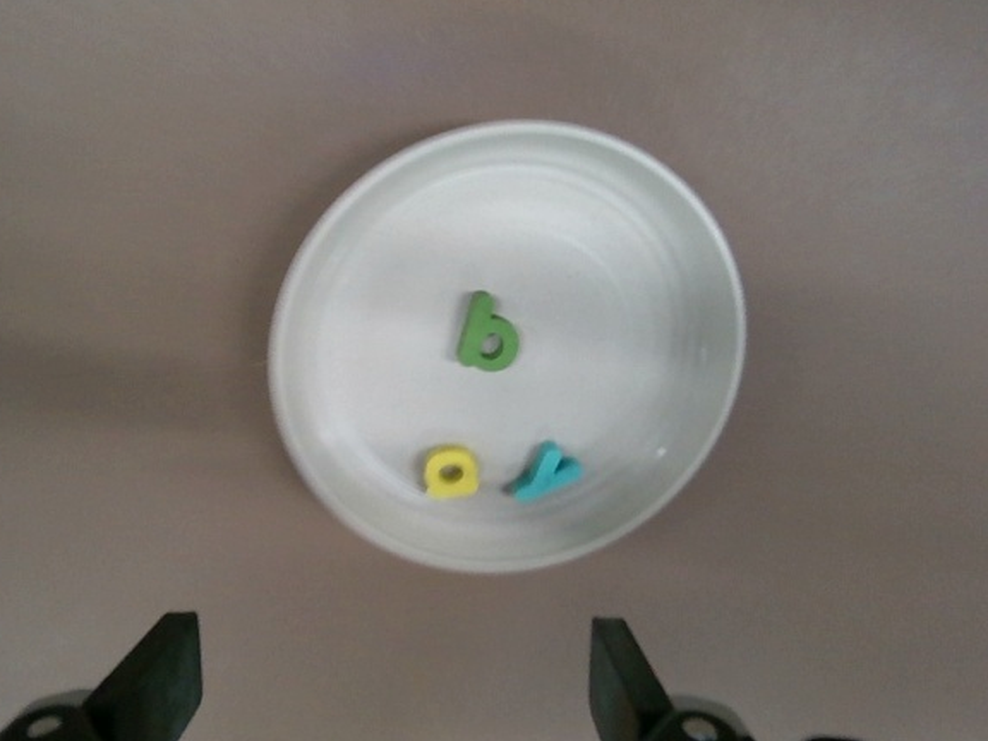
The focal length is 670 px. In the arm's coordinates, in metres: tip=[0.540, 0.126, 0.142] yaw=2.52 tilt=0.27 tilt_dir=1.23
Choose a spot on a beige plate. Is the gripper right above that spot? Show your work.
Beige plate: at (673, 234)
Going straight down, the gripper lands at: (392, 405)
Gap right in the picture: about 0.117 m
Gap up in the picture: about 0.075 m
Picture right, in the arm's axes = (cos(yaw), sin(yaw)) = (cos(2.52), sin(2.52)) = (-0.813, 0.582)
Picture up, in the arm's axes = (-sin(yaw), cos(yaw)) = (-0.582, -0.813)
Move = gap right * picture right + gap up * picture up = 0.117 * (-0.813, 0.582) + 0.075 * (-0.582, -0.813) = (-0.139, 0.007) m
Target = tip + move = (0.540, 0.126) + (-0.139, 0.007) = (0.401, 0.133) m
Distance to move = sqrt((-0.139)^2 + 0.007^2) = 0.139 m
Lined up (within 0.02 m)? 0.139 >= 0.02, so no
